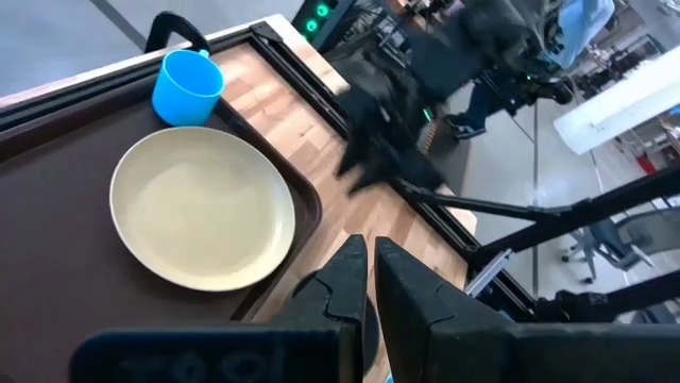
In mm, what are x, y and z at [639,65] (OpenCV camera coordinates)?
(3913, -1695, 4494)

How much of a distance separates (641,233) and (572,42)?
211.3 cm

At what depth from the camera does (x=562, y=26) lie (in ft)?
7.50

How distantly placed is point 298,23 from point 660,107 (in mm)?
4856

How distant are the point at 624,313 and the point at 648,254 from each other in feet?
10.42

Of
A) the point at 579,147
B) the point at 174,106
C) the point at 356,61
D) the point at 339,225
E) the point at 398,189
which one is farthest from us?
the point at 579,147

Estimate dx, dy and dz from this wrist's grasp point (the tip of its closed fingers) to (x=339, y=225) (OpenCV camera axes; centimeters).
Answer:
(-1.6, 3.9, 54.2)

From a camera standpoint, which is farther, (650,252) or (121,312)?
(650,252)

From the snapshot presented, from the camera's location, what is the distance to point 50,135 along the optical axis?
0.42 metres

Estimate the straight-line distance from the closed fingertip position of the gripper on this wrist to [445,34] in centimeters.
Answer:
27.7

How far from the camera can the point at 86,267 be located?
0.38 m

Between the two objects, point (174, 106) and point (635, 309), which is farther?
point (635, 309)

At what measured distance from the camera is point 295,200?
61.3 centimetres

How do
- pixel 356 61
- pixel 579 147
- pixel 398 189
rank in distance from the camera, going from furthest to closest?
pixel 579 147
pixel 356 61
pixel 398 189

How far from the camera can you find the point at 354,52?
2.65 metres

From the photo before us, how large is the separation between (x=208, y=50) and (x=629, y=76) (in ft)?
18.88

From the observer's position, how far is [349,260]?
8.6 cm

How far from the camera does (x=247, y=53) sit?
727 millimetres

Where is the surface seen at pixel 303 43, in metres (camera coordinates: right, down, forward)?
(-0.098, -0.376, 0.856)

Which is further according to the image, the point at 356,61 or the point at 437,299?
the point at 356,61

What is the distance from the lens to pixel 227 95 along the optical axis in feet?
2.10

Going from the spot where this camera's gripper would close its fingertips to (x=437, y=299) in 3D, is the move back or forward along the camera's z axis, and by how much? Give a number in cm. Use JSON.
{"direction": "back", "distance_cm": 4.2}

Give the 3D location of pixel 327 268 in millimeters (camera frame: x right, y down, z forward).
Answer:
(-3, 18, 81)

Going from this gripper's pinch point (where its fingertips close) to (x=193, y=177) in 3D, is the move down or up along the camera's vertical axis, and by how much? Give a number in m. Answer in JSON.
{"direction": "up", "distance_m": 0.044}

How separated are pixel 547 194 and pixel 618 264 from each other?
40.72 inches

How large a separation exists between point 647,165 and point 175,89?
250.60 inches

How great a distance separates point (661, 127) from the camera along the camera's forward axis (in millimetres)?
4696
